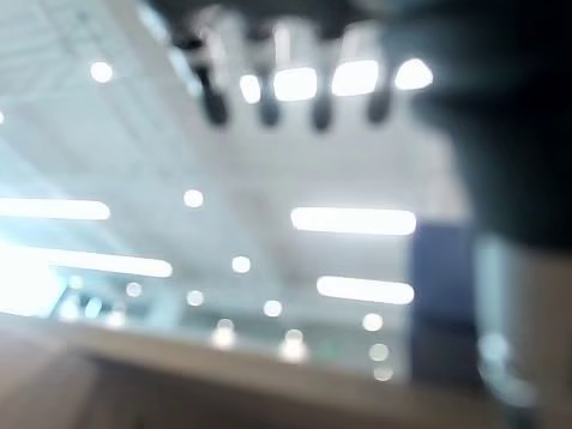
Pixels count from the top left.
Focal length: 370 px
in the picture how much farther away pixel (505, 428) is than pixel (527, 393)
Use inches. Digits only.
1.4
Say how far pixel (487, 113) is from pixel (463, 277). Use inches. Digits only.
3.6
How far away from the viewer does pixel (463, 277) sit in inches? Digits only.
5.3
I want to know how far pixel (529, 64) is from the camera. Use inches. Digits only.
2.1
